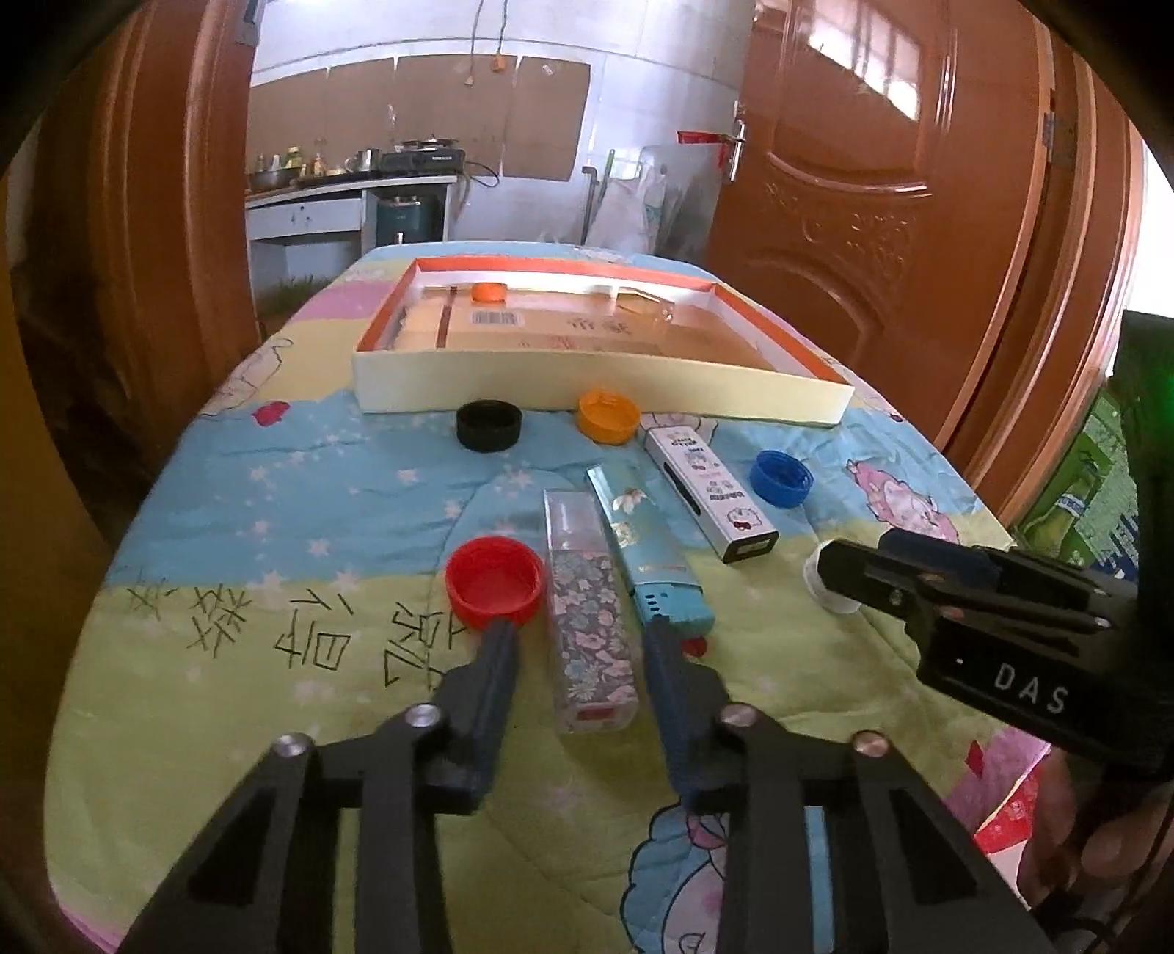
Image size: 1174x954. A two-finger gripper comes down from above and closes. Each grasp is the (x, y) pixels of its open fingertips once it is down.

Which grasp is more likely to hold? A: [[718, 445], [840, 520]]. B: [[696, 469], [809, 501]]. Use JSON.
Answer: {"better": "A", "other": "blocked"}

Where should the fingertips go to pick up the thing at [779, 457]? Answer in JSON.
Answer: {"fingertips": [[732, 459], [823, 511]]}

